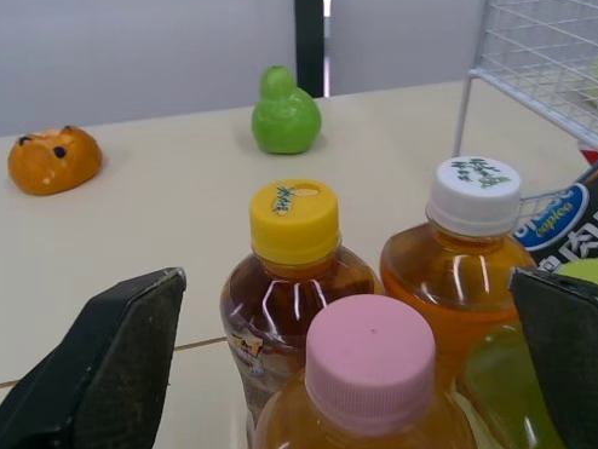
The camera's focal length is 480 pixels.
From this vantage point, how far off is the pink-capped bottle seen at [369, 360]?
A: 0.107 meters B: 0.205 meters C: 0.393 meters

A

Is it the spot at pixel [360, 6] or the spot at pixel [116, 318] that's farther from the camera?
A: the spot at pixel [116, 318] B: the spot at pixel [360, 6]

B

Can you see whether the spot at pixel [148, 329] or the spot at pixel [478, 214] is farther from the camera?
A: the spot at pixel [148, 329] B: the spot at pixel [478, 214]

B

Is the spot at pixel [464, 235] out past 0.11 meters from the camera?
A: Yes B: No

A

So which is further, the spot at pixel [311, 397] or the spot at pixel [287, 241]?
A: the spot at pixel [311, 397] B: the spot at pixel [287, 241]

B

What's the as-the-crow-flies distance from the pink-capped bottle seen at [369, 360] to the spot at pixel [148, 329]?
A: 0.030 meters B: 0.051 meters C: 0.018 meters

B

